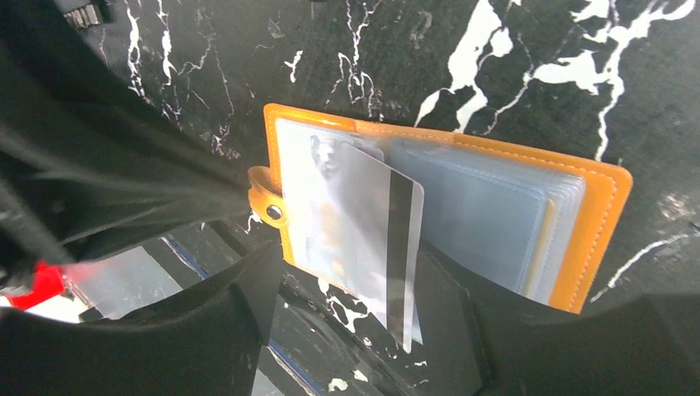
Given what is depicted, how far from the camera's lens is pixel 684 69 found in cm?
9.6

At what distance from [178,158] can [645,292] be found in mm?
189

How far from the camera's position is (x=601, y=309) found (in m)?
0.136

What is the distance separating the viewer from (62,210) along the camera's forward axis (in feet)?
0.449

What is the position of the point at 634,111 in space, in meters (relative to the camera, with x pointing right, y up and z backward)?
(0.084, 0.027, -0.105)

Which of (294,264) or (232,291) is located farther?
(294,264)

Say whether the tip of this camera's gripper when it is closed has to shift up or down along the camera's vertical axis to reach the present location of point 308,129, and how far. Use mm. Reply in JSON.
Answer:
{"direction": "up", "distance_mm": 53}

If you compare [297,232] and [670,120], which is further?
[297,232]

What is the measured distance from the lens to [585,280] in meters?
0.134

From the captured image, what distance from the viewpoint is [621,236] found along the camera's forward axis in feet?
0.398

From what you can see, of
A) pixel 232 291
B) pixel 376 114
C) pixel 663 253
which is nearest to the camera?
pixel 232 291

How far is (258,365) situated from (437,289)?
0.188 feet

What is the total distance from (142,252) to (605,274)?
1.362ft

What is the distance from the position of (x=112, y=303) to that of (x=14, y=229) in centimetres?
55.3

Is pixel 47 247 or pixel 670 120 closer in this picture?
pixel 670 120

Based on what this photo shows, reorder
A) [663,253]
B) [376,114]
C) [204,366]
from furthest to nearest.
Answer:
[376,114], [663,253], [204,366]

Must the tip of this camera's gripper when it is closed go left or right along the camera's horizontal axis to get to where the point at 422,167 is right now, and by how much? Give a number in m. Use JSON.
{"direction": "right", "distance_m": 0.030}

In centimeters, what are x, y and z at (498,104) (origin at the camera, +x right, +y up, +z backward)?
(5.2, 3.4, -12.6)

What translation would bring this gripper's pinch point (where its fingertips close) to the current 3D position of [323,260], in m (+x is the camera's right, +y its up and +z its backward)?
(-0.013, -0.014, -0.052)

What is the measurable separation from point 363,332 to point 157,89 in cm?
21.3

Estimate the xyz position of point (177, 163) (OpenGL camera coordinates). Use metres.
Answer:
(-0.073, 0.016, -0.151)

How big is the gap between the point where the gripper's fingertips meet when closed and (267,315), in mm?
44

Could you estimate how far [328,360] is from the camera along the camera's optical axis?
274mm

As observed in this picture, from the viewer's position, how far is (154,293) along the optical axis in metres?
0.430

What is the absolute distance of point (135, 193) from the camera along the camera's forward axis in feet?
0.477

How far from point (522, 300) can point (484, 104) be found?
2.95 inches

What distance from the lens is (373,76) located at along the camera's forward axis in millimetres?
148
